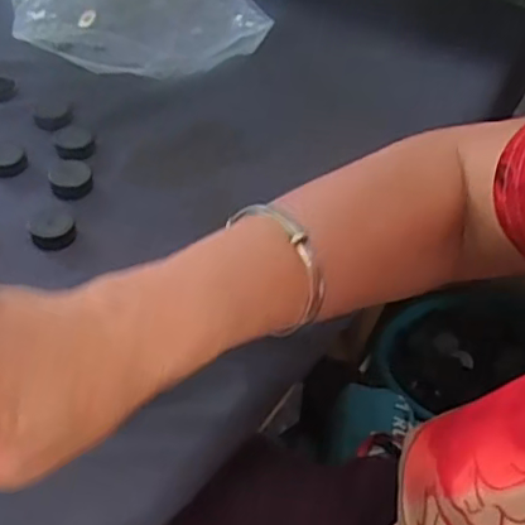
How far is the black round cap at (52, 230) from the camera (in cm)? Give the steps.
Endpoints: (28, 230), (77, 230)
True size: about 3.6 cm
Apparent size = 77 - 28 = 49 px
Focal length: about 720 px
Distance from the camera = focal length * true size / apparent size = 720 * 3.6 / 49 = 52.9 cm
